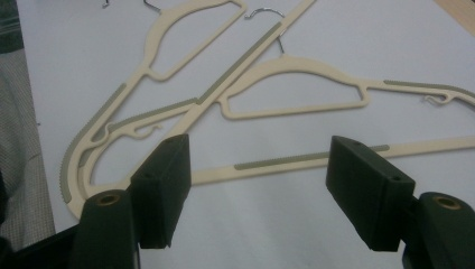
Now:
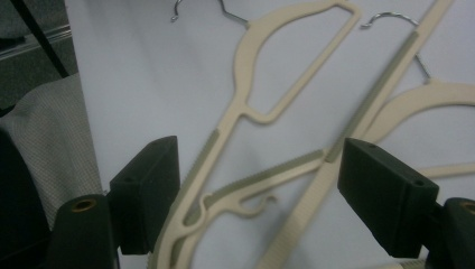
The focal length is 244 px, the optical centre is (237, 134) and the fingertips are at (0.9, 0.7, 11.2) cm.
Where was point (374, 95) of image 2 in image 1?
[240, 63]
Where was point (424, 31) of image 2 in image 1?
[286, 22]
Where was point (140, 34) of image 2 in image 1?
[78, 16]
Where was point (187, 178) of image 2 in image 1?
[98, 112]
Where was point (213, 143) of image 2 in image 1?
[120, 92]
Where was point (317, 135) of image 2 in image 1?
[195, 88]
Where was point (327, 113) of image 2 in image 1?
[205, 74]
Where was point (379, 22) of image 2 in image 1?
[258, 15]
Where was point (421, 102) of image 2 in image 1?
[273, 69]
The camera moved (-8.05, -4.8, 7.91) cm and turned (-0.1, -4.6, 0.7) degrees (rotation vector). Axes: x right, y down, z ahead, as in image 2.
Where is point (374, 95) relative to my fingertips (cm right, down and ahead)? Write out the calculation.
In image 1: (240, 63)
Lens distortion: small
Corrected for the turn = (240, 63) rotated by (0.1, 4.6, -0.7) degrees = (259, 62)
Disparity in x = 259 − 374 = -115 px
Pixels from centre = 259 − 237 = 22 px
Depth = (focal length × move right − pixels from centre × move ahead) ÷ disparity = (244 × (-8.05) − 22 × 7.91) ÷ (-115) = (-1964.2 − 174.02) ÷ (-115) = -2138.22 ÷ (-115) = 18.6 cm
Right of the camera = (x − centre x) × depth ÷ focal length = (374 − 237) × 18.6 ÷ 244 = 10.4 cm
Down from the camera = (y − centre y) × depth ÷ focal length = (95 − 134) × 18.6 ÷ 244 = -3.0 cm
From the fingertips = (right, down, depth) − fingertips = (10.4, -3.0, 18.6) − (0.9, 0.7, 11.2) = (9.5, -3.7, 7.4) cm
Between the fingers? no
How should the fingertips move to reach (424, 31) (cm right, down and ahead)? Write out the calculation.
In image 1: (286, 22)
Lens distortion: small
Corrected for the turn = (286, 22) rotated by (0.1, 4.6, -0.7) degrees = (305, 19)
Disparity in x = 305 − 424 = -119 px
Pixels from centre = 305 − 237 = 68 px
Depth = (focal length × move right − pixels from centre × move ahead) ÷ disparity = (244 × (-8.05) − 68 × 7.91) ÷ (-119) = (-1964.2 − 537.88) ÷ (-119) = -2502.08 ÷ (-119) = 21.0 cm
Right of the camera = (x − centre x) × depth ÷ focal length = (424 − 237) × 21.0 ÷ 244 = 16.1 cm
Down from the camera = (y − centre y) × depth ÷ focal length = (31 − 134) × 21.0 ÷ 244 = -8.9 cm
From the fingertips = (right, down, depth) − fingertips = (16.1, -8.9, 21.0) − (0.9, 0.7, 11.2) = (15.2, -9.6, 9.8) cm
Between the fingers? no
